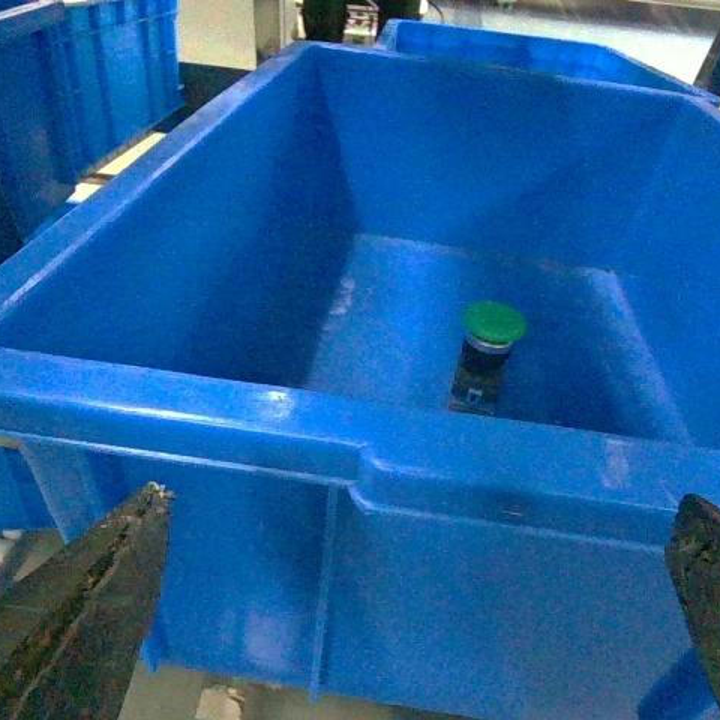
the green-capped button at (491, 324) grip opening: 3.8 centimetres
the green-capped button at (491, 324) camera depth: 35.9 centimetres
